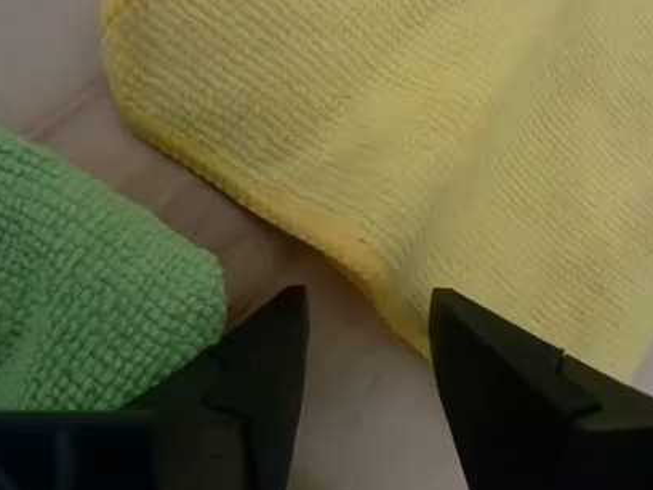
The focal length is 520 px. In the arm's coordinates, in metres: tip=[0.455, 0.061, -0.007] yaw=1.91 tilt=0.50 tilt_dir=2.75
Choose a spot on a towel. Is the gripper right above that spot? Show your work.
Towel: pixel (13, 295)
Spot straight below the gripper: (376, 320)
Gap right in the picture ≈ -0.065 m
Gap up in the picture ≈ 0.009 m
Picture right, in the arm's axes = (cos(yaw), sin(yaw)) = (cos(1.91), sin(1.91)) = (-0.333, 0.943)
Picture up, in the arm's axes = (-sin(yaw), cos(yaw)) = (-0.943, -0.333)
Move = gap right * picture right + gap up * picture up = -0.065 * (-0.333, 0.943) + 0.009 * (-0.943, -0.333) = (0.013, -0.064) m
Goal = tip + move = (0.455, 0.061) + (0.013, -0.064) = (0.468, -0.003) m
Distance to move = sqrt(0.013^2 + (-0.064)^2) = 0.065 m
Lined up (within 0.02 m)? 0.065 >= 0.02, so no
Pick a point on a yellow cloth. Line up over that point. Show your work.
Yellow cloth: pixel (487, 104)
Spot straight below the gripper: (376, 320)
Gap right in the picture ≈ 0.025 m
Gap up in the picture ≈ 0.046 m
Picture right, in the arm's axes = (cos(yaw), sin(yaw)) = (cos(1.91), sin(1.91)) = (-0.333, 0.943)
Picture up, in the arm's axes = (-sin(yaw), cos(yaw)) = (-0.943, -0.333)
Move = gap right * picture right + gap up * picture up = 0.025 * (-0.333, 0.943) + 0.046 * (-0.943, -0.333) = (-0.052, 0.008) m
Goal = tip + move = (0.455, 0.061) + (-0.052, 0.008) = (0.403, 0.069) m
Distance to move = sqrt((-0.052)^2 + 0.008^2) = 0.053 m
Already lined up (within 0.02 m)? 0.053 >= 0.02, so no
